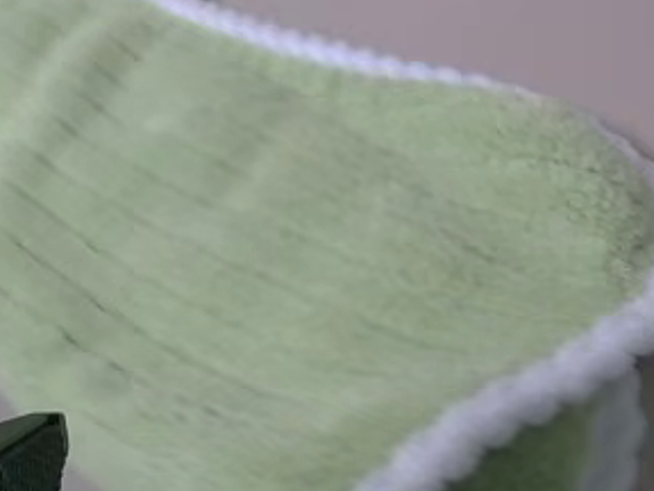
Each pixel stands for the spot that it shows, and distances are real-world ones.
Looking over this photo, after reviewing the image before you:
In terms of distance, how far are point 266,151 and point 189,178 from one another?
0.065 feet

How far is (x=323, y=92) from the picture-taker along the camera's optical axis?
0.23 meters

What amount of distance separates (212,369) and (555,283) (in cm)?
6.7

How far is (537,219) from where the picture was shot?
17.4 cm

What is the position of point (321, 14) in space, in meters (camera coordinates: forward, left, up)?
(0.267, 0.002, 0.065)

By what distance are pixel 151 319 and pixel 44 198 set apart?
0.190 feet

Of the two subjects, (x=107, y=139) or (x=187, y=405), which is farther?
(x=107, y=139)

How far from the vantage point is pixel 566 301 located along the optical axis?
159 mm

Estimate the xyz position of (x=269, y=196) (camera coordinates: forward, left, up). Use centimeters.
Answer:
(20.6, 1.3, 1.1)

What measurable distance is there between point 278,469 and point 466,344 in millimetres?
40

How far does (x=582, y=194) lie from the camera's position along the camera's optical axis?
0.17 metres

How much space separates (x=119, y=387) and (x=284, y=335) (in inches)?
1.46

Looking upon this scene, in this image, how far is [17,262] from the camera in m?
0.22

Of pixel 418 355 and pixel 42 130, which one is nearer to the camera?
pixel 418 355

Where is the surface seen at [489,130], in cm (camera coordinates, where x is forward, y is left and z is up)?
(19.1, -3.3, 2.3)

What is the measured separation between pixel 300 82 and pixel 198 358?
0.273 ft

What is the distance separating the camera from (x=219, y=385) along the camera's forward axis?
0.17m

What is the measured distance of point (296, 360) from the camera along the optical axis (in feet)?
0.56

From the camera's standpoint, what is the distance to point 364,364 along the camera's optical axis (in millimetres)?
165

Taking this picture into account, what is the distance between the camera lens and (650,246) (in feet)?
0.53

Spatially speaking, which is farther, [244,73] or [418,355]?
[244,73]
